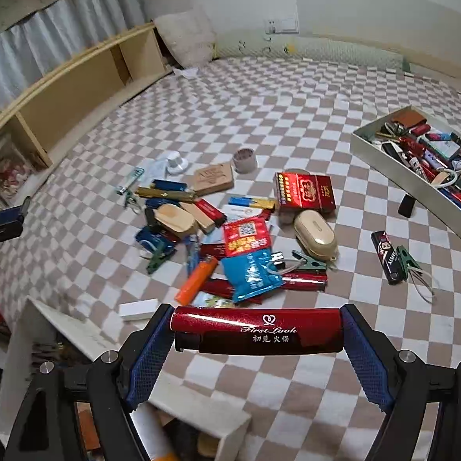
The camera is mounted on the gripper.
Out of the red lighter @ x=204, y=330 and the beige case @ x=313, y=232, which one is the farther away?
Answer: beige case
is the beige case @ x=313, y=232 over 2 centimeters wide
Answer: yep
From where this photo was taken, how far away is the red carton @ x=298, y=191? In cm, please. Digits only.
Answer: 34.1
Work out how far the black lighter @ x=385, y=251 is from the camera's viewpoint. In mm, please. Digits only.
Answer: 300
